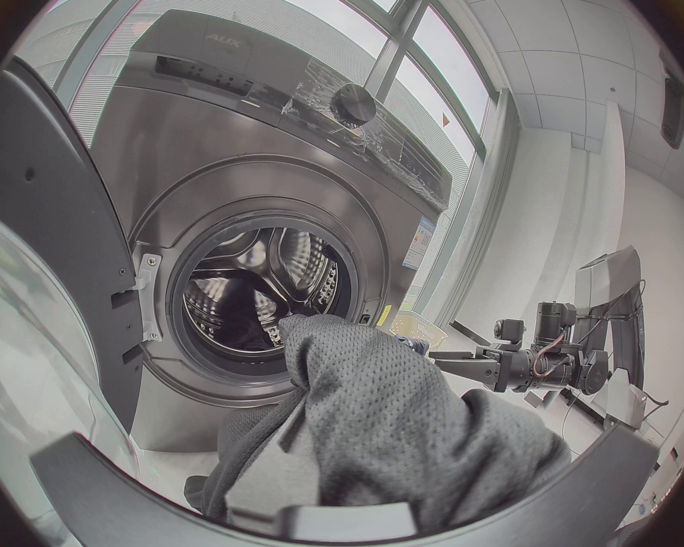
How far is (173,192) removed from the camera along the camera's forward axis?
170 millimetres

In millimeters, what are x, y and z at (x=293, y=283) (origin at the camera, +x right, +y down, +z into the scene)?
(-161, 33, 638)

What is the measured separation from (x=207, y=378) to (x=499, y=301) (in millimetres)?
2633

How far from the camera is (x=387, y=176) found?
0.971 feet

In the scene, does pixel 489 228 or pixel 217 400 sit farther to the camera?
pixel 489 228

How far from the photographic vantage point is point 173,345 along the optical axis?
0.230m

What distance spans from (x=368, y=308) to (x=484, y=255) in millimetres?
2322

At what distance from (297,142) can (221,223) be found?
136mm

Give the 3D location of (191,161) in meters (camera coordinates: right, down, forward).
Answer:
(-0.164, -0.124, 0.165)

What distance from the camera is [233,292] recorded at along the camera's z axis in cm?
53.6

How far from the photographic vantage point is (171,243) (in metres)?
0.191

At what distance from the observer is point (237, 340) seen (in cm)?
39.3

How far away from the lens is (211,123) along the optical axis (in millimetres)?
157

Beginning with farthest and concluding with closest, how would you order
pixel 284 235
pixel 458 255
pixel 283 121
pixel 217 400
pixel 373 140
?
pixel 458 255 → pixel 284 235 → pixel 217 400 → pixel 373 140 → pixel 283 121

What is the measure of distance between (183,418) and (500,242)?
2.849 meters

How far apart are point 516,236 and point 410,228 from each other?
7.872 feet

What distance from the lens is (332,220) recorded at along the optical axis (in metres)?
0.295

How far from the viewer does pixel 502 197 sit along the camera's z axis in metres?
1.829

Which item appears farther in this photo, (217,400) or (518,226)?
(518,226)

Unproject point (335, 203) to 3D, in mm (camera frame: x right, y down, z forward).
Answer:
(-10, -104, 284)

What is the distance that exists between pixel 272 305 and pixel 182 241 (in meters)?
0.457

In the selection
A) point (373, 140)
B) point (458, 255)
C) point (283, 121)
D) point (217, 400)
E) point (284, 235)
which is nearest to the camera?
point (283, 121)

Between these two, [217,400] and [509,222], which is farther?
[509,222]
